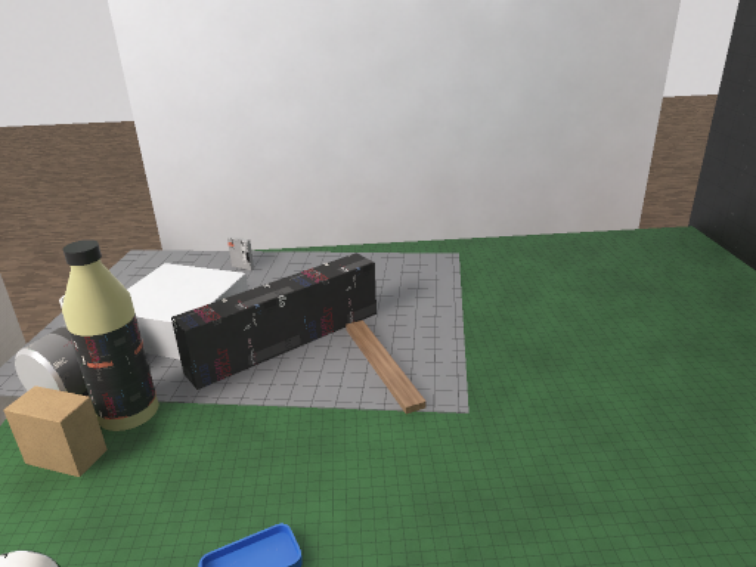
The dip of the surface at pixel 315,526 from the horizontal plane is 0 degrees.
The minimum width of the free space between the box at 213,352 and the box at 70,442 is 111 mm.
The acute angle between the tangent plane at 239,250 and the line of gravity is 1 degree.
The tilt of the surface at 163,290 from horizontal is 0 degrees.
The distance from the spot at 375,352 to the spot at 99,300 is 305 mm.
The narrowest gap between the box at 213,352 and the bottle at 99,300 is 41 mm.
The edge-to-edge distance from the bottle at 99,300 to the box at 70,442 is 24 mm.
